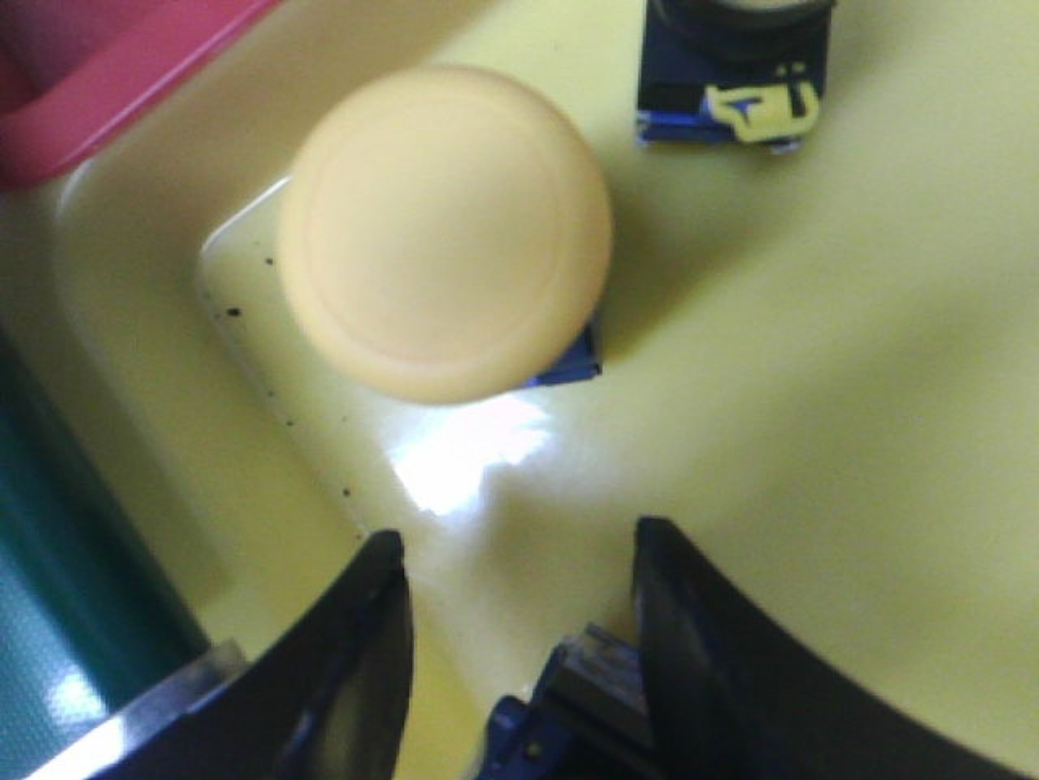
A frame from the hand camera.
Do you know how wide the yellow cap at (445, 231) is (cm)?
About 3.7 cm.
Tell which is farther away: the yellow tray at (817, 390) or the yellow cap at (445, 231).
The farther one is the yellow tray.
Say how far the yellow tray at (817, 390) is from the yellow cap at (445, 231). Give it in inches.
I get 3.8 in.
